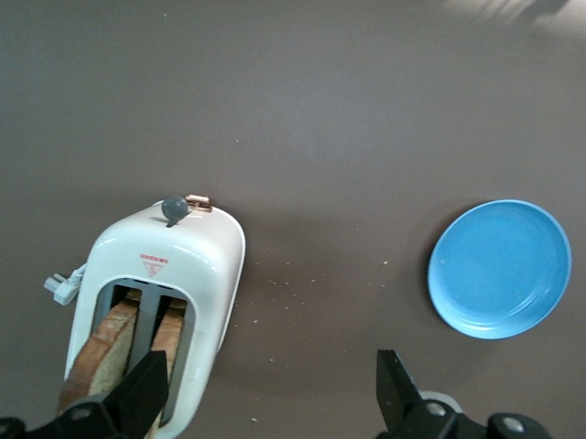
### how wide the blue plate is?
The blue plate is roughly 7.8in across.

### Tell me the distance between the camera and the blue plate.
Measured from the camera, the blue plate is 19.6in away.

